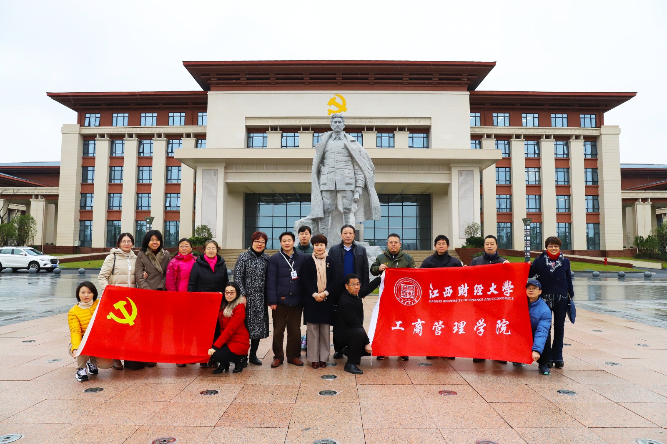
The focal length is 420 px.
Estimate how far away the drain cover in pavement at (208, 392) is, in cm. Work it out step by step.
Opposite edges: (199, 392), (218, 392)
True size ≈ 18.6 cm
Apparent size = 218 - 199 = 19 px
Depth = focal length · true size / apparent size = 420 · 18.6 / 19 = 411.2 cm
